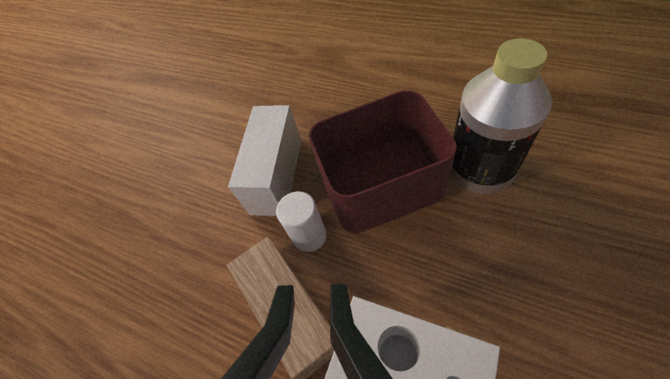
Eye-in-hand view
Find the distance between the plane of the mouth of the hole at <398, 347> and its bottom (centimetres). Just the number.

3

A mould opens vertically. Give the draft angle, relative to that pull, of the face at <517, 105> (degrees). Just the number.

35

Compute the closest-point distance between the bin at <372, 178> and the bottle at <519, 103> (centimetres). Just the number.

1

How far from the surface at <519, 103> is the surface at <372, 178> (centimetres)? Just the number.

15

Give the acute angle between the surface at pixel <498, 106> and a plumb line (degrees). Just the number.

35

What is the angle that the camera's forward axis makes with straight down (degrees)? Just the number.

33

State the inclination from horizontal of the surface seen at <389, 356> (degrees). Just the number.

0

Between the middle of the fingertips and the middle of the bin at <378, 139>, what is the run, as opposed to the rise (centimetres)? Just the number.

15

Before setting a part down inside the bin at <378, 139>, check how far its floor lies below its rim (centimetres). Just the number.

6

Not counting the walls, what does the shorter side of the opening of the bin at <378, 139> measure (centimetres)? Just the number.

8

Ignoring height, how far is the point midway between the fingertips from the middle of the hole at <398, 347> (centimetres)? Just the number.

4

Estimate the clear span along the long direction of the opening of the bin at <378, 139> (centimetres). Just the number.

10

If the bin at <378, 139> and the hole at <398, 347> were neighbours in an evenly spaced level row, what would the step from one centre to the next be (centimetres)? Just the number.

16

